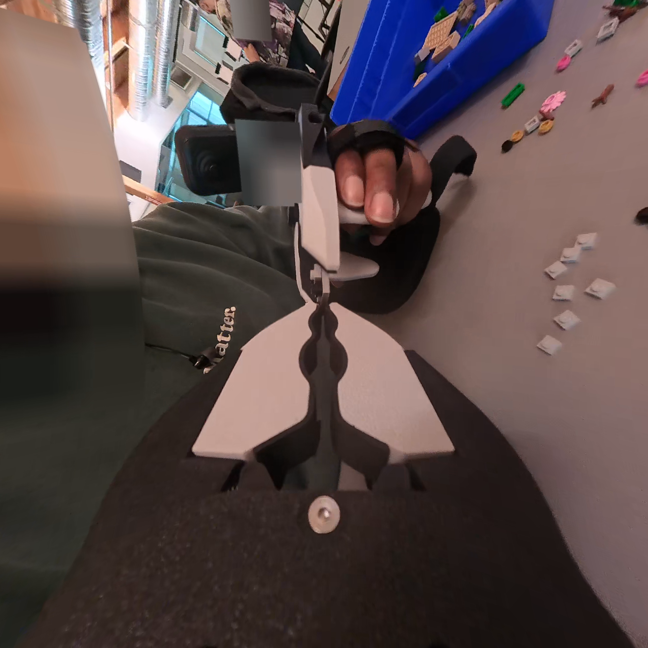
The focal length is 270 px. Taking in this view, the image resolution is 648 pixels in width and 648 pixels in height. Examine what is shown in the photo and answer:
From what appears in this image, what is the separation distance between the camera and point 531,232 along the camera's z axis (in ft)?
0.605

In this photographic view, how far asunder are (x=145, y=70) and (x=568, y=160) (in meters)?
6.135

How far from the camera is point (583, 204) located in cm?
16.3

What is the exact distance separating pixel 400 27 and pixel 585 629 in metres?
0.597

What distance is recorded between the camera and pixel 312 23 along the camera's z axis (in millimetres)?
4559

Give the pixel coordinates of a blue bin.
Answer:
(421, 70)

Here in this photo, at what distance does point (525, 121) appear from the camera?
0.719ft

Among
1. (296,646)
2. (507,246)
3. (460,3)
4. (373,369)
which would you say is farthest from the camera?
(460,3)

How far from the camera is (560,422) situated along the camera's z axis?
139mm

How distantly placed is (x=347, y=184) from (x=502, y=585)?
6.03 inches

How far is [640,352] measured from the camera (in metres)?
0.123

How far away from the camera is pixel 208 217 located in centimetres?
37.6

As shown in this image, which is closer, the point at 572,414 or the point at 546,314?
the point at 572,414

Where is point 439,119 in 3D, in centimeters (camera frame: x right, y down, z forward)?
(13.6, -24.1, 32.0)

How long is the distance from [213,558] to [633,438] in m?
0.168

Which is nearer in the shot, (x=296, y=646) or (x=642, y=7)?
(x=296, y=646)

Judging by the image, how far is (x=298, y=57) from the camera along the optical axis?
248.4cm

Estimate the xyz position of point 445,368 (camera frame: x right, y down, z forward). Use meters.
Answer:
(0.092, 0.033, 0.205)
